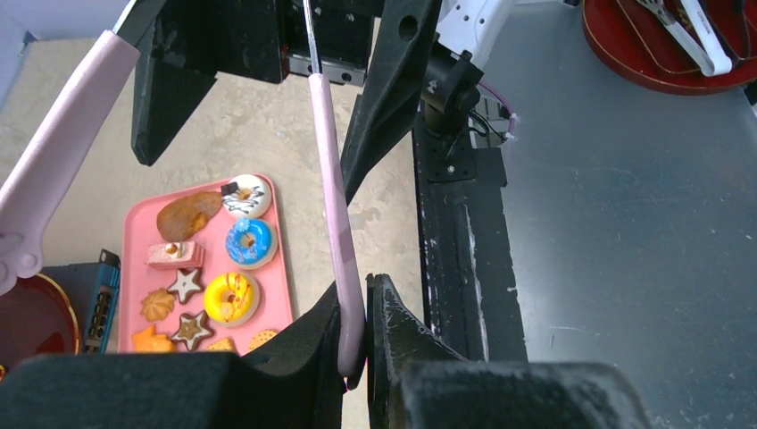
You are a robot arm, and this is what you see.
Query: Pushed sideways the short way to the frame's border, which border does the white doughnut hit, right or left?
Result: Left.
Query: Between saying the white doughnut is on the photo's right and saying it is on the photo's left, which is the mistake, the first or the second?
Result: The first.
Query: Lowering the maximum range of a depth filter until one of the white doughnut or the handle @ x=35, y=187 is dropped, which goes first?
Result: The white doughnut.
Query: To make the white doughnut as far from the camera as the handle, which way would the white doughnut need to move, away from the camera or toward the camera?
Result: Toward the camera.
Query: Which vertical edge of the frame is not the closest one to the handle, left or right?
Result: Right.
